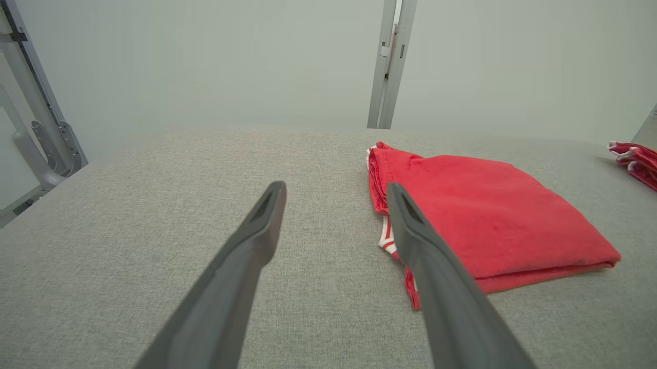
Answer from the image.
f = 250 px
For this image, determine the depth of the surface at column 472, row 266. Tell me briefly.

19.8 cm from the camera.

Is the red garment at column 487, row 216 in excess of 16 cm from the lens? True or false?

True

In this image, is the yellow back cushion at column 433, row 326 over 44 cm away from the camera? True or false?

I don't see the yellow back cushion anywhere in the frame.

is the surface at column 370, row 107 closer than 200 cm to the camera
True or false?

True

